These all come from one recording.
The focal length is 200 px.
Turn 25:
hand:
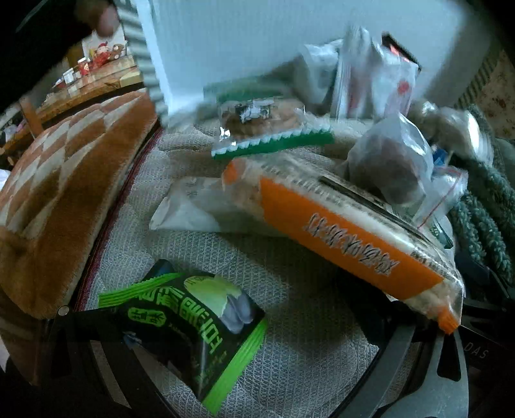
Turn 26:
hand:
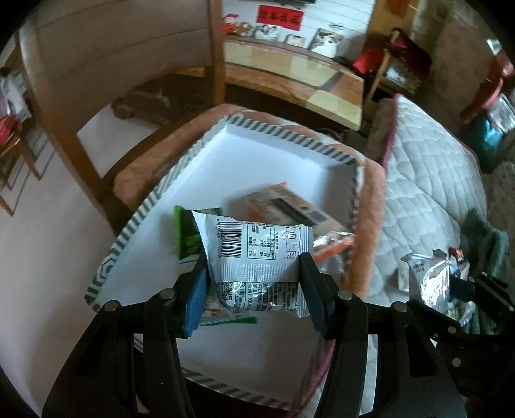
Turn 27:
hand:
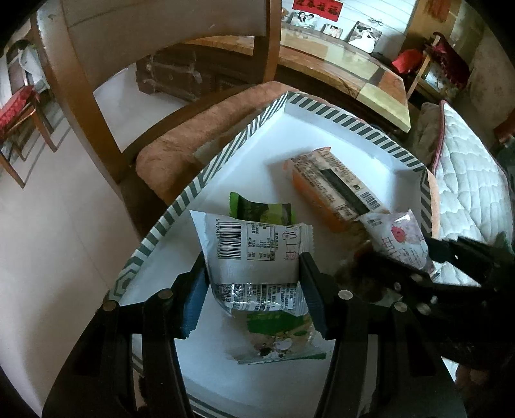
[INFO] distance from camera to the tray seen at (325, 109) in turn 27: 225 millimetres
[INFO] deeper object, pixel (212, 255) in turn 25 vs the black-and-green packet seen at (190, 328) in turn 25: pixel (212, 255) in turn 25
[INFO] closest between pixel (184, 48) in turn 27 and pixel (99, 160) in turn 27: pixel (99, 160) in turn 27
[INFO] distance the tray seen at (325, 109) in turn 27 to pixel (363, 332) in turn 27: 252 millimetres
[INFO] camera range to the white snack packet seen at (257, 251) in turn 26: 109 millimetres
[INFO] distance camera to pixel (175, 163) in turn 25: 162 millimetres
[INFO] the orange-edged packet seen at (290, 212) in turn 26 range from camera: 195 millimetres
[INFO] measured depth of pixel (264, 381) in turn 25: 72 millimetres
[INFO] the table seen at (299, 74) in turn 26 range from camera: 633 millimetres
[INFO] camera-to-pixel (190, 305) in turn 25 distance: 61 millimetres
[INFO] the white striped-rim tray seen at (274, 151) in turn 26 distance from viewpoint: 305 millimetres
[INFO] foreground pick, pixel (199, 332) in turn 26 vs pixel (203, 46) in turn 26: pixel (199, 332) in turn 26
